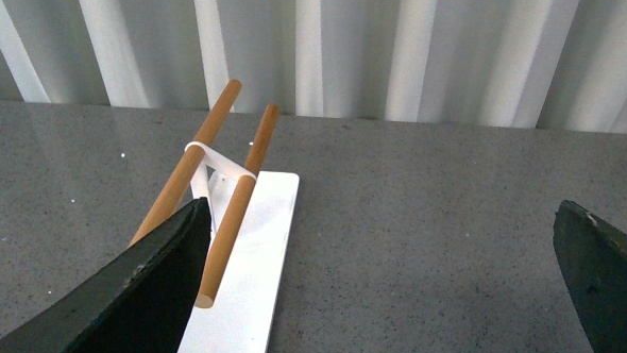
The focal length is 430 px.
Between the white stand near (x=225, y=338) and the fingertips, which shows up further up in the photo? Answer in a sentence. In the photo, the fingertips appear further up.
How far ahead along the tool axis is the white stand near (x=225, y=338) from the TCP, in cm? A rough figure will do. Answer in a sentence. I'd say 14 cm.
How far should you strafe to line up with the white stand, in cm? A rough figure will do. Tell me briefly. 11 cm left, roughly.
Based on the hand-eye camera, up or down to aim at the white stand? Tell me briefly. Down, in the camera frame.
